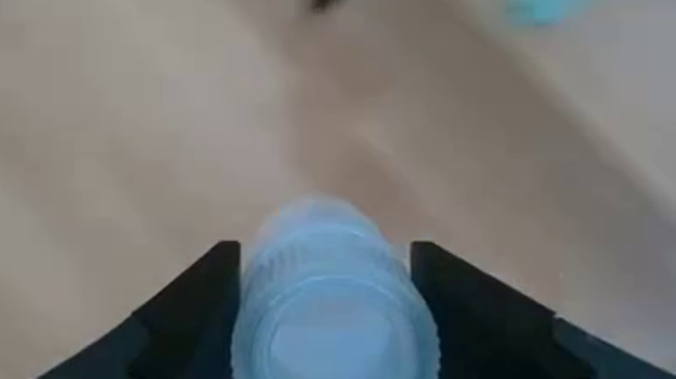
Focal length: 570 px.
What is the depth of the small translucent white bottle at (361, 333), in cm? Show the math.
Physical size ~ 3.0 cm
Edges: (239, 313), (438, 346)
Apparent size = sqrt((438 - 239)**2 + (346 - 313)**2) = 202 px
Depth = focal length * physical size / apparent size = 570 * 3.0 / 202 = 8.5 cm
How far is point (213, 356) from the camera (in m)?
0.074
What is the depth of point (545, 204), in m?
0.382
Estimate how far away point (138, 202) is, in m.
0.384
